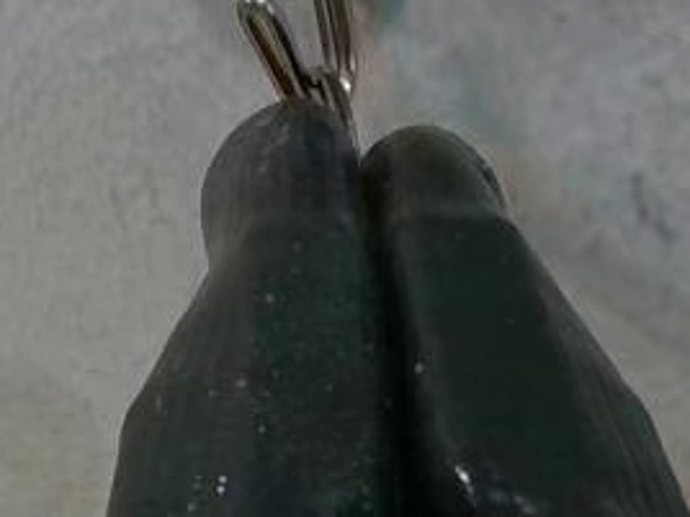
Question: Could you estimate how far point 184,168 is from the camera? I need it in millimetres. A rough figure will do. Format: JSON
Answer: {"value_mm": 137}

Question: At what distance from the camera does point 508,222 appear? I need it in millimetres. A rough figure will do. Format: JSON
Answer: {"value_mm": 101}

Question: Out of point 650,261 and point 611,417, which one is the farther away? Format: JSON
Answer: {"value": "point 650,261"}

Question: Camera distance of point 101,392? I need it in millimetres. A rough figure will do. Format: JSON
Answer: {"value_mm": 173}

Question: Looking at this photo, what's the depth of point 637,407? I need it in millimetres. A rough figure will do. Format: JSON
Answer: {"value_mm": 83}

Question: What's the spatial distance between point 508,222 and point 132,83? I need it in millimetres. A rough figure will do. Format: JSON
Answer: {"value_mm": 59}

